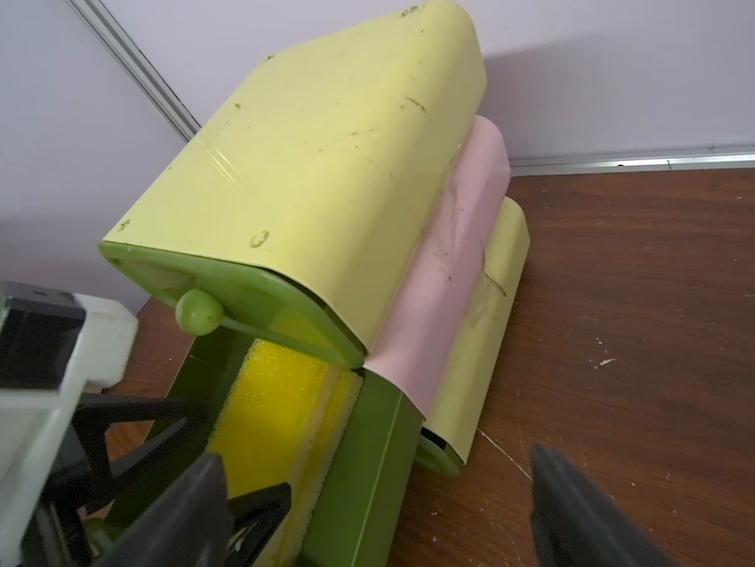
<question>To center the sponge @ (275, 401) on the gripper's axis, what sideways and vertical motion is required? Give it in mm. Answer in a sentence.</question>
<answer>The sideways and vertical offset from the gripper's axis to the sponge @ (275, 401) is 58 millimeters to the left and 111 millimeters down.</answer>
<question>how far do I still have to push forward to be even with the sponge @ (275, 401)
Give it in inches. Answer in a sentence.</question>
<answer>Moving straight along its axis, the tool tip reaches the level of the sponge @ (275, 401) after 5.0 inches.</answer>
